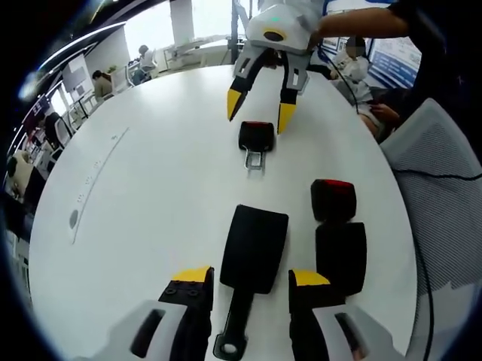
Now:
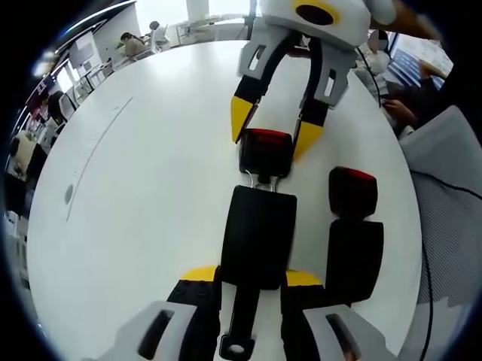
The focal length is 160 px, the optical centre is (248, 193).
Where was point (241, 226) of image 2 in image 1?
[237, 237]
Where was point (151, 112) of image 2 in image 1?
[149, 138]
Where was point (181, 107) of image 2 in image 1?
[176, 134]
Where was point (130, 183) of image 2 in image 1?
[135, 205]
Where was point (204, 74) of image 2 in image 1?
[195, 100]
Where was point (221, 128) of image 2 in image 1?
[214, 153]
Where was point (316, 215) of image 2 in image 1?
[303, 224]
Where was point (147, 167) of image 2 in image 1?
[151, 190]
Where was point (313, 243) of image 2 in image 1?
[302, 248]
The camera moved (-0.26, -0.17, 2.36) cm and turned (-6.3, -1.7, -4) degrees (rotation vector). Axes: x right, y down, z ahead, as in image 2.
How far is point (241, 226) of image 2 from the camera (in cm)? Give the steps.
In image 1: (237, 237)
Lens distortion: small
Corrected for the turn = (237, 237) rotated by (6.3, 1.7, 4) degrees = (240, 218)
Disparity in y = 218 − 226 = -8 px, too small to triangulate
Depth ≈ 10.8 cm
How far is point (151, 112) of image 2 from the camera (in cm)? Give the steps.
In image 1: (149, 138)
Lens distortion: too large to triangulate
Depth ≈ 19.8 cm
